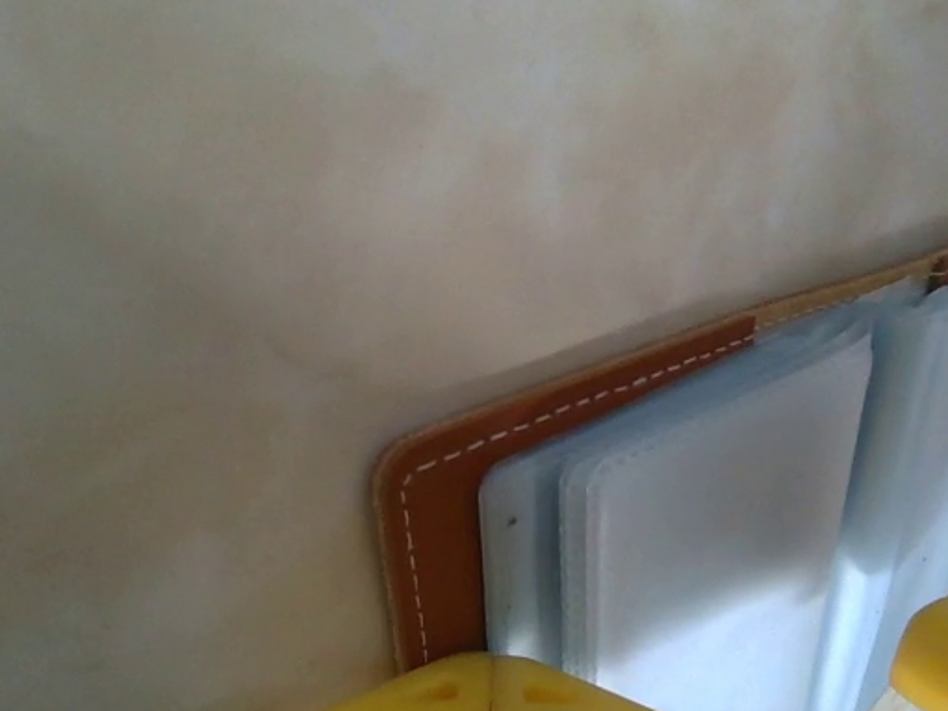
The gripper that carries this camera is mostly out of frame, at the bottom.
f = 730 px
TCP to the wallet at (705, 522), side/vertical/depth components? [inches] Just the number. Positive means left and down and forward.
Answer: (-1.1, -0.7, 0.5)
